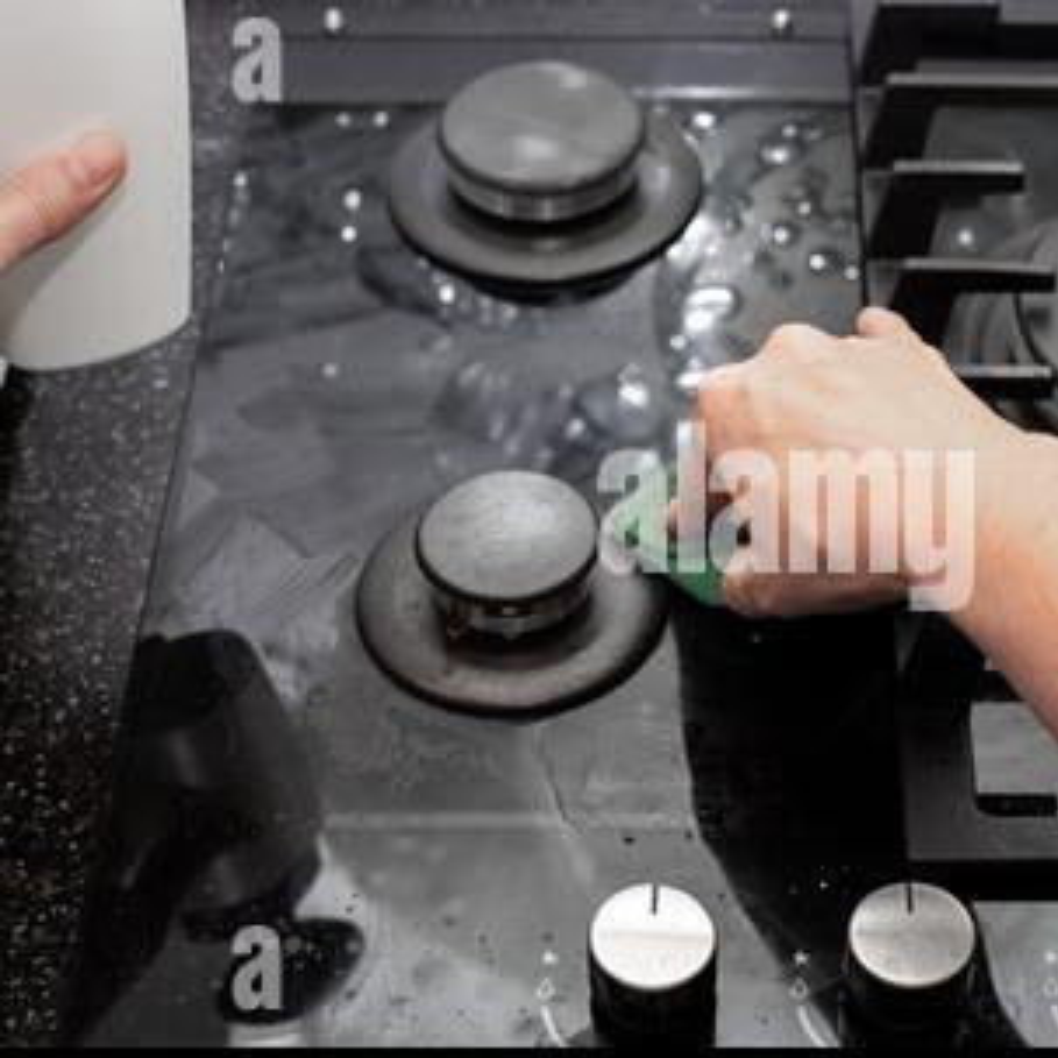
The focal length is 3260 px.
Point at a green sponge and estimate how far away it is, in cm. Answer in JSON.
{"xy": [661, 546], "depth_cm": 108.3}
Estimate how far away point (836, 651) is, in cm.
108.7
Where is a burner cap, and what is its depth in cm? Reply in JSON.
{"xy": [546, 183], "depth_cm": 117.7}
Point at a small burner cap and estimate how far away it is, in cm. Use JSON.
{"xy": [542, 141], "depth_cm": 118.2}
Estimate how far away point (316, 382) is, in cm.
115.0
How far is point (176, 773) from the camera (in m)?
1.042
